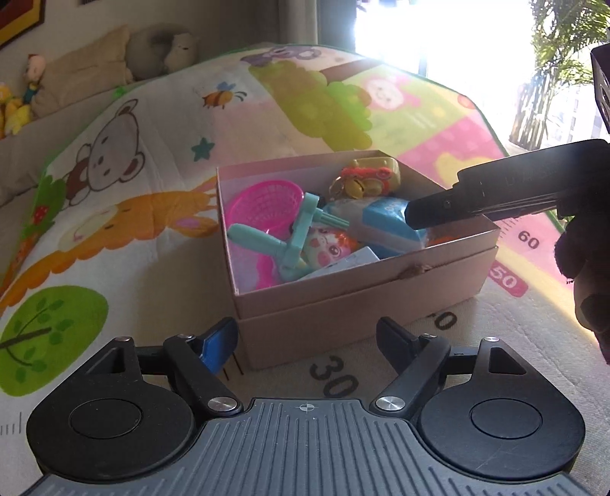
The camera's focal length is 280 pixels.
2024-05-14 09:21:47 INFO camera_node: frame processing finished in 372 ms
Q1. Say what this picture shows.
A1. A gripper with black fingers faces an open pink box of colorful items on a children's mat printed with animals and numbers.

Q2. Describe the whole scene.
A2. An open pink box holding a pink basket-like item, a teal handled object and other small things sits on a mat printed with a giraffe, a monkey and numbers. Black gripper parts fill the bottom of the view, and another dark device reaches in from the right. Behind the mat are a sofa with cushions and toys, a bright window and a green plant.

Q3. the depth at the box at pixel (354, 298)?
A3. I'd say 14.5 cm.

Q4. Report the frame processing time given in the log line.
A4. The frame processing time was 372 ms.

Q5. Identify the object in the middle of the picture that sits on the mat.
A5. It is an open pink box filled with small colorful items.

